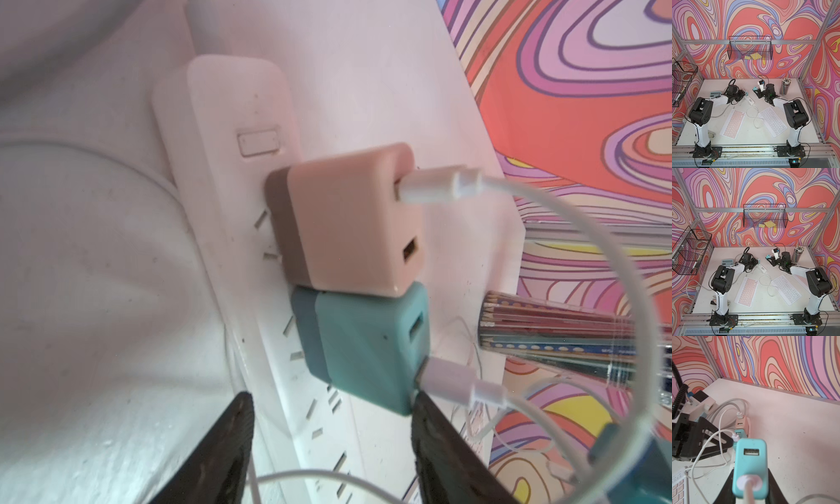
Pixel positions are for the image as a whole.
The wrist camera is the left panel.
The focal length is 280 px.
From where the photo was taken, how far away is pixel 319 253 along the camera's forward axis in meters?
0.092

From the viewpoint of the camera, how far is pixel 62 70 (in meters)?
0.076

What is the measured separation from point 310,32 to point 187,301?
13.4 centimetres

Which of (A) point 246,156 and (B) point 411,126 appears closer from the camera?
(A) point 246,156

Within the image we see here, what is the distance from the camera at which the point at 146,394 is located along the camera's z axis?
10.0cm

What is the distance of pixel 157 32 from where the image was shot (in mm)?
92

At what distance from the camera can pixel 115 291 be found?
0.090 m

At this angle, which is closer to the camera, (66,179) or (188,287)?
(66,179)

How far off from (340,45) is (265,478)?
0.218 m

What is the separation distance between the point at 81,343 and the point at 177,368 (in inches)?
1.28

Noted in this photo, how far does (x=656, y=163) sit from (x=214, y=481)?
601 millimetres

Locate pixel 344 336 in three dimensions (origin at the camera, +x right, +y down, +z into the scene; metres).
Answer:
(0.003, 0.027, 0.098)

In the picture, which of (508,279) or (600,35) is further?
(508,279)

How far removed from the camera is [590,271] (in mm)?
592

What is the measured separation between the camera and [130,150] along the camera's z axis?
3.53 inches

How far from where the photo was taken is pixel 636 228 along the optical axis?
548mm

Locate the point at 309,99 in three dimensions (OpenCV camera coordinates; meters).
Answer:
(-0.014, -0.074, 0.144)

